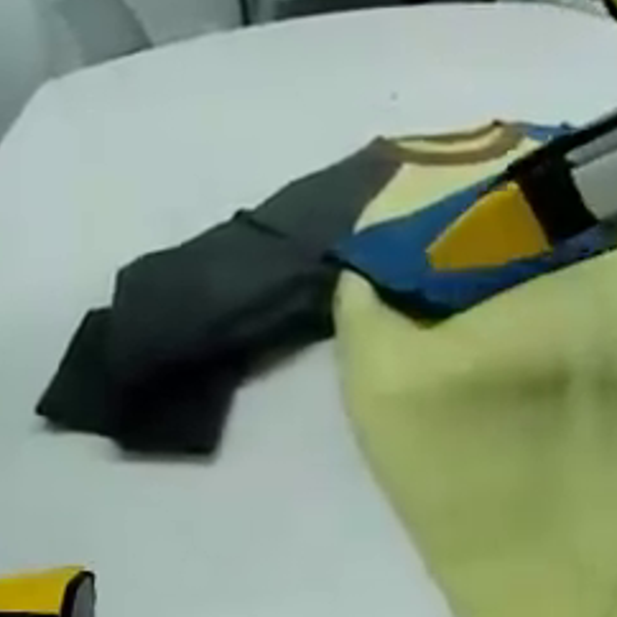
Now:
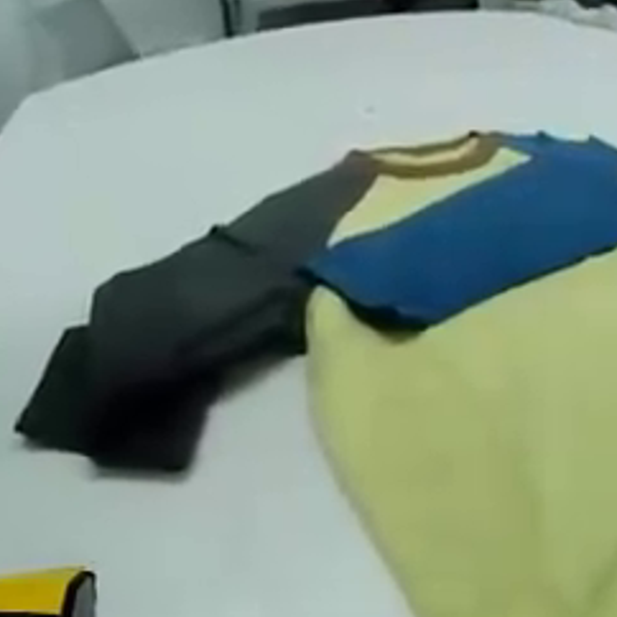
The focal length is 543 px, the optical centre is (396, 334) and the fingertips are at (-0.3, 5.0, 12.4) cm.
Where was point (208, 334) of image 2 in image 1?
[236, 316]
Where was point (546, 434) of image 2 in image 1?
[576, 419]
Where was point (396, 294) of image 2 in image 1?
[423, 280]
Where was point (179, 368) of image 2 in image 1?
[207, 350]
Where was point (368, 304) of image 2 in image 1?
[396, 289]
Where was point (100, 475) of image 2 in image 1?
[124, 458]
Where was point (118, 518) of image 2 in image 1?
[142, 502]
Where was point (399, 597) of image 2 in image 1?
[428, 582]
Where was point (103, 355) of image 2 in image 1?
[126, 338]
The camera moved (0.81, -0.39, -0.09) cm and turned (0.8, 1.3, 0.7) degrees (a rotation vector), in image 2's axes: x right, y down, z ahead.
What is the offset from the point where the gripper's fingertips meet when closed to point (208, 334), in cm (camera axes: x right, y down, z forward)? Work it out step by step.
Match in image 1: (236, 316)
Lens distortion: too large to triangulate
Estimated depth ≈ 27.0 cm
Right of the camera ≈ -9.7 cm
Down from the camera ≈ 0.0 cm
From the fingertips = (right, down, depth) - fingertips = (-9.7, 0.0, 27.0) - (-0.3, 5.0, 12.4) = (-9.4, -5.0, 14.6) cm
Would the fingertips close on that exact spot? no
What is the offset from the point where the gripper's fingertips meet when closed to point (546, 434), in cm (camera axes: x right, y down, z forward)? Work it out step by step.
Match in image 1: (576, 419)
Lens distortion: too large to triangulate
Estimated depth ≈ 23.0 cm
Right of the camera ≈ 6.6 cm
Down from the camera ≈ 4.4 cm
From the fingertips = (right, down, depth) - fingertips = (6.6, 4.4, 23.0) - (-0.3, 5.0, 12.4) = (6.9, -0.6, 10.6) cm
Would the fingertips close on that exact spot? no
